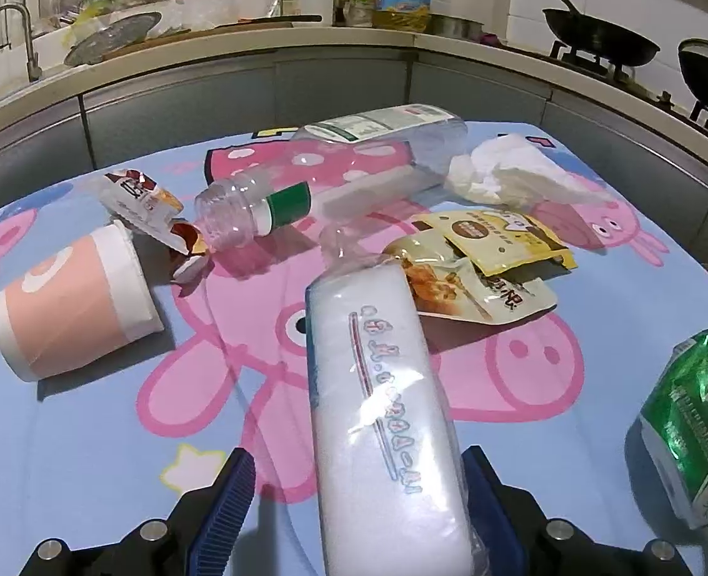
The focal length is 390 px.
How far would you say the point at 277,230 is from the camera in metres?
0.25

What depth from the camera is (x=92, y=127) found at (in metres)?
0.51

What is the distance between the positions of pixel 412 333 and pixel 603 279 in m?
0.20

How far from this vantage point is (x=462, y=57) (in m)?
0.75

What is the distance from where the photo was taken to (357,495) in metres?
0.09

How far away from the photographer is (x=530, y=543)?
61mm

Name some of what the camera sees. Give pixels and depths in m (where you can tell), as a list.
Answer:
- crumpled white tissue [511,172]: 0.264 m
- light-blue cartoon-pig tablecloth [17,456]
- green band [289,205]

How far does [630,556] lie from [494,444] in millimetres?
92

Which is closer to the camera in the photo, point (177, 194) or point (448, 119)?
point (448, 119)

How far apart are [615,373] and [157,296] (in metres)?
0.26

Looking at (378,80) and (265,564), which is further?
(378,80)

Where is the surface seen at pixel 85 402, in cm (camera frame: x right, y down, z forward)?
(-12.9, 4.8, 14.5)

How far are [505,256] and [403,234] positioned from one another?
6.9 cm

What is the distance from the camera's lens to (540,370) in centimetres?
17.3

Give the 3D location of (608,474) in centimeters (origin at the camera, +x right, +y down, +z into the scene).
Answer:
(11.9, 8.0, 13.2)

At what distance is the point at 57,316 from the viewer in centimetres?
13.7

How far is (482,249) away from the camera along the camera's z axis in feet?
0.70

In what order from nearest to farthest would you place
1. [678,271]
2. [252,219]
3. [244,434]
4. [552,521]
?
[552,521], [244,434], [252,219], [678,271]
